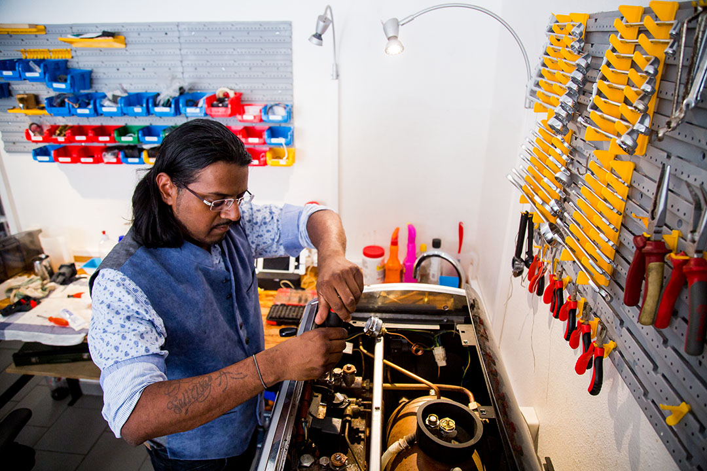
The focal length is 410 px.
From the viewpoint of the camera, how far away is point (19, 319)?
242 cm

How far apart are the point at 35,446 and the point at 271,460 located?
2427 millimetres

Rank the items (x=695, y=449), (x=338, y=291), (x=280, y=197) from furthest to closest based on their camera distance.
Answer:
(x=280, y=197)
(x=338, y=291)
(x=695, y=449)

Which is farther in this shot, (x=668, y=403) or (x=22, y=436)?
(x=22, y=436)

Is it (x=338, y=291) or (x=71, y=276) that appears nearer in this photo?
(x=338, y=291)

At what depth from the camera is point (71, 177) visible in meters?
3.17

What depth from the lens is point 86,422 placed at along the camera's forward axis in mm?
2746

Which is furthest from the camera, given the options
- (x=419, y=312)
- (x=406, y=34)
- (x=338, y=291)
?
(x=406, y=34)

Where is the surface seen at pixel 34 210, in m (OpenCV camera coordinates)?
(-2.55, -0.20, 3.29)

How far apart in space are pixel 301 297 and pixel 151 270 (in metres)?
1.53

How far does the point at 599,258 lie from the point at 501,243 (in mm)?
1162

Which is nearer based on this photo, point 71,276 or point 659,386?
point 659,386

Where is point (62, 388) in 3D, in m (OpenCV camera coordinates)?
(-2.08, 1.09, 2.94)

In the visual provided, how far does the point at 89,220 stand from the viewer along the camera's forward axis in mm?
3277

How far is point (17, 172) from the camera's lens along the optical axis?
10.5 feet

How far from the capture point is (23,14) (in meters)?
2.79

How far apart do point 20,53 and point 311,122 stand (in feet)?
6.87

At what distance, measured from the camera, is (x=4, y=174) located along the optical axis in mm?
3189

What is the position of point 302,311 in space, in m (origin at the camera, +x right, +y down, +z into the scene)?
(-0.31, 0.46, 2.50)

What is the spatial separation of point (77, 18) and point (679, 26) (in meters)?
3.34

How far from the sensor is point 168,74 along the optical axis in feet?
9.22

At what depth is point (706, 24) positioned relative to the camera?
27.7 inches

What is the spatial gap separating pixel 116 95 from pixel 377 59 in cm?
176
